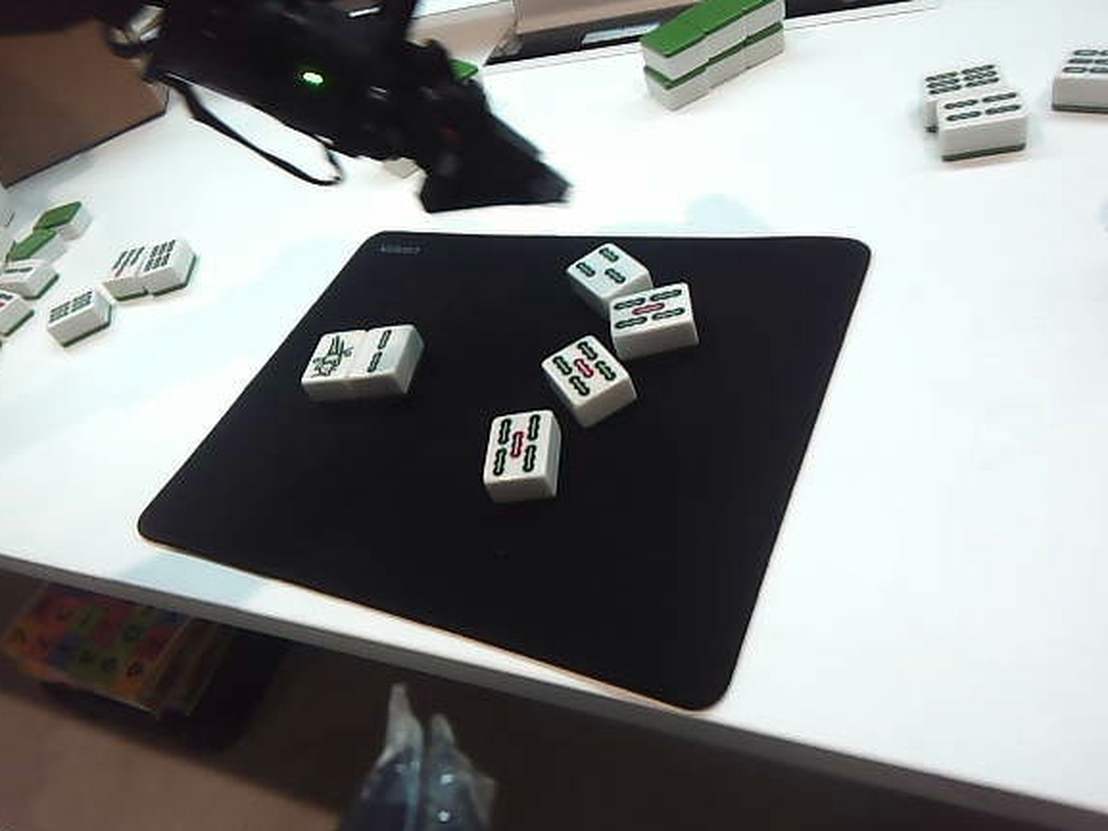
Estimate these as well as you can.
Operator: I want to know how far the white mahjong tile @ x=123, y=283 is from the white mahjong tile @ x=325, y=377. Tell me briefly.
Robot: Estimated: 29.6 cm.
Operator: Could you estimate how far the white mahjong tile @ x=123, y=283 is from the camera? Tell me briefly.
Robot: Approximately 72.6 cm.
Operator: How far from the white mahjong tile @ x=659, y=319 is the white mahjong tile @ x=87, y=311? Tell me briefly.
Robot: ~48.4 cm
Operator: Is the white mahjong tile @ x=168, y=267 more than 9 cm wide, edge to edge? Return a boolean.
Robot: False
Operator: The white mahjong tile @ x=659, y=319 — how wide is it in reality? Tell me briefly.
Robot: Somewhere near 4.3 cm.
